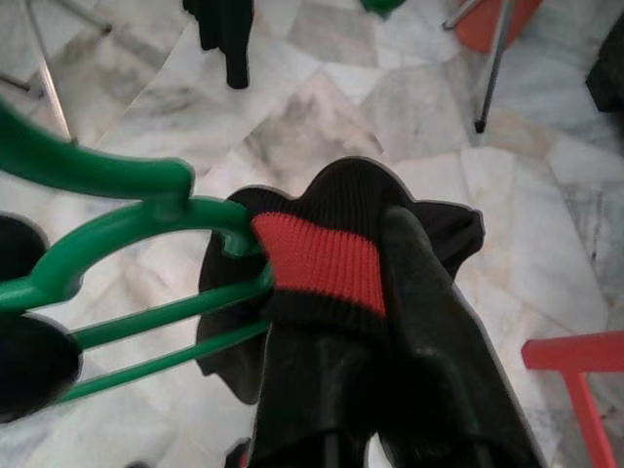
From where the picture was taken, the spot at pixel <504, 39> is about 33.4 in away.
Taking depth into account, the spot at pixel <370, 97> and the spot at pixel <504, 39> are 12.6 in apart.
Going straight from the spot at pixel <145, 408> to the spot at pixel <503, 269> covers 30.1 in.
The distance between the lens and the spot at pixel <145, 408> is 28.2 in.
